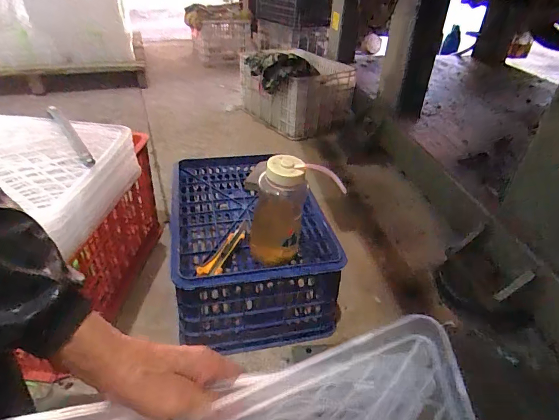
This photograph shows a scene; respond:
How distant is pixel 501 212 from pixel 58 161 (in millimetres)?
920

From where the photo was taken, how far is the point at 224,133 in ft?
5.663

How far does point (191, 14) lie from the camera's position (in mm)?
2570

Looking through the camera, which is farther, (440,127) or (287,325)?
(440,127)

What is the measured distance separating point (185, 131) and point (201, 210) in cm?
100.7

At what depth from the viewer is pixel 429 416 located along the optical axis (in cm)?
34.5

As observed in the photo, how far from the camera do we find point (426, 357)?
352mm

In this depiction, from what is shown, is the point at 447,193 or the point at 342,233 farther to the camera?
the point at 447,193

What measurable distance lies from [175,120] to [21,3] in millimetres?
1031

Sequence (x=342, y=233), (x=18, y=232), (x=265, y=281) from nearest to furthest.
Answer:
(x=18, y=232) → (x=265, y=281) → (x=342, y=233)

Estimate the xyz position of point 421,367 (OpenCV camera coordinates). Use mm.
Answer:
(136, 151, 352)

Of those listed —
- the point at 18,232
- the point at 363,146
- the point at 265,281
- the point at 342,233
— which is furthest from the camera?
the point at 363,146

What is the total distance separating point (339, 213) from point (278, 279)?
23.50 inches

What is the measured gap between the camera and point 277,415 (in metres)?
0.339

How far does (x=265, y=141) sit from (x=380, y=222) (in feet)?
2.418

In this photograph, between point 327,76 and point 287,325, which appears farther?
point 327,76

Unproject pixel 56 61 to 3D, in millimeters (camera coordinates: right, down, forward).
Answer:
(-1194, -796, 1963)

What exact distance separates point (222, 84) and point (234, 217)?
1.592 metres

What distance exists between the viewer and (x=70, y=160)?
2.068ft

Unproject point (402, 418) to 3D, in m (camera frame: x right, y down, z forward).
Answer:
(0.115, 0.195, 0.344)

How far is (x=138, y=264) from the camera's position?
93.1 cm

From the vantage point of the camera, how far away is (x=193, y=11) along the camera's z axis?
2.488 metres

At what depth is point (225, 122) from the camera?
1710 mm
